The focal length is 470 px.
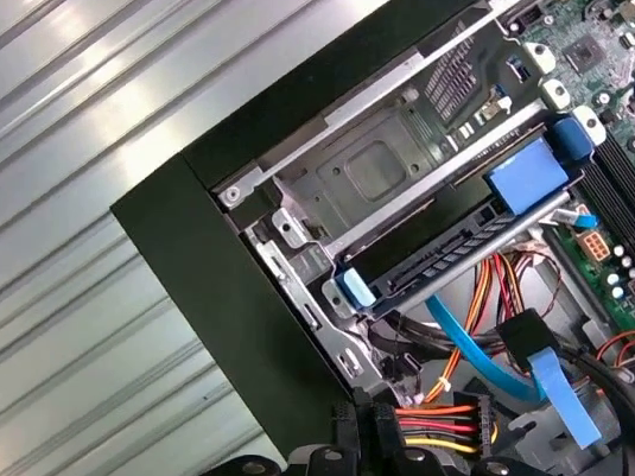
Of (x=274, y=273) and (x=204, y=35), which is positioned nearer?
(x=274, y=273)

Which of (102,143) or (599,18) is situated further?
(102,143)

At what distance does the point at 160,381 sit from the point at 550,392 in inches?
11.76

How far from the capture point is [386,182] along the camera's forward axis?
0.341 m

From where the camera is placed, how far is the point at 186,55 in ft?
1.171

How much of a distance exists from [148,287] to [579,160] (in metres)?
0.302

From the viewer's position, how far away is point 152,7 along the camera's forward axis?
35.8 cm

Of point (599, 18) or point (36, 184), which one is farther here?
point (36, 184)

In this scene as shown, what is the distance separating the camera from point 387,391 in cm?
18.0

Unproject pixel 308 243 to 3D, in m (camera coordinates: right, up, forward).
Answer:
(-0.004, -0.002, 0.193)

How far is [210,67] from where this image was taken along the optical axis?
14.00 inches

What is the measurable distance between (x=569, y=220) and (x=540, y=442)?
0.136 m

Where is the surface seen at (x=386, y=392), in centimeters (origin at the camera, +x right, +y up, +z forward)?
(2.7, -6.0, 17.9)

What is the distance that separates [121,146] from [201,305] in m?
0.231

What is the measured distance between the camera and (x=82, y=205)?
0.366 m

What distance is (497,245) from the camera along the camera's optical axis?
0.195 metres

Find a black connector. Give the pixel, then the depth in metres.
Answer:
(486, 425), 0.176 metres

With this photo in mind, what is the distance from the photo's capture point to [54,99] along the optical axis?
36.5 cm
